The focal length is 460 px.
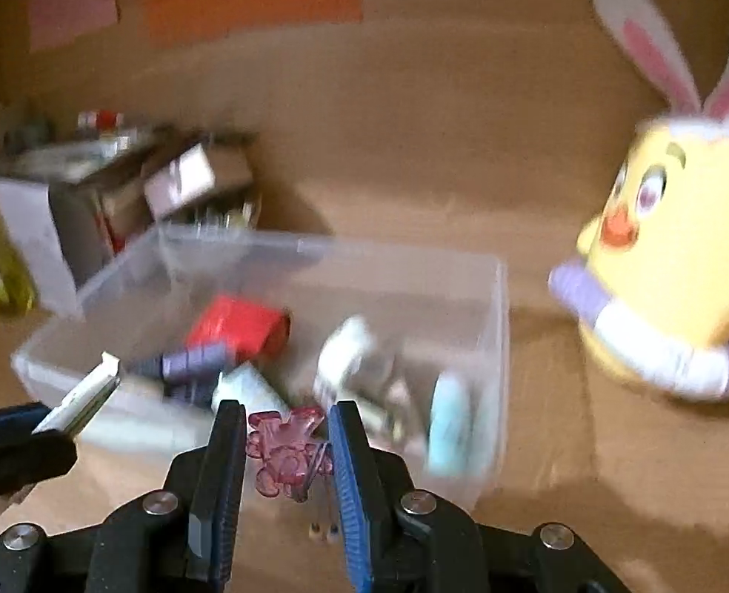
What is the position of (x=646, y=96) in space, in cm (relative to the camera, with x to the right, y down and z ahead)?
(22.7, -15.2, 28.4)

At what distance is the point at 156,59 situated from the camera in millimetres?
364

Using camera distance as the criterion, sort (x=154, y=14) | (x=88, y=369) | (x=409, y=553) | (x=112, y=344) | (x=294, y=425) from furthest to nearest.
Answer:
(x=154, y=14)
(x=112, y=344)
(x=88, y=369)
(x=294, y=425)
(x=409, y=553)

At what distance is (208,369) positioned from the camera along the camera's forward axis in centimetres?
26.8

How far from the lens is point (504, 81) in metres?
0.315

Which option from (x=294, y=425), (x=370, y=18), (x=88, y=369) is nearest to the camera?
(x=294, y=425)

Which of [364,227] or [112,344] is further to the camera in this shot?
[364,227]

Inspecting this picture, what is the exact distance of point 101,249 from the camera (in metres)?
0.367

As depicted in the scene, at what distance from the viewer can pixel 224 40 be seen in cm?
34.4

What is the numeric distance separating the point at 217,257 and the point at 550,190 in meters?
0.275

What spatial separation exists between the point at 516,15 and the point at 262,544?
0.381 meters

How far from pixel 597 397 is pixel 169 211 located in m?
0.367

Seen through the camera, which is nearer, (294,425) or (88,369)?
(294,425)

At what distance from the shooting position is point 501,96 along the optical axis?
323 mm

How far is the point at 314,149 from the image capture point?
15.28 inches

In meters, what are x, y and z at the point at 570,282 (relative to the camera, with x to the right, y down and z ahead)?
(0.129, -0.009, 0.266)

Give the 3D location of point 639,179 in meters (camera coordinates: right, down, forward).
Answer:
(0.172, -0.070, 0.238)

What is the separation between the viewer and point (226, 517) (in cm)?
7.6

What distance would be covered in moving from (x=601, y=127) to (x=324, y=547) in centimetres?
34.8

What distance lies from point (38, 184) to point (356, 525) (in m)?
0.364

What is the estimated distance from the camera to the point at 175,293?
35.2 cm

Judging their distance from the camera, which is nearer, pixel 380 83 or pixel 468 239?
pixel 380 83

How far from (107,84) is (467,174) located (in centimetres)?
37.0
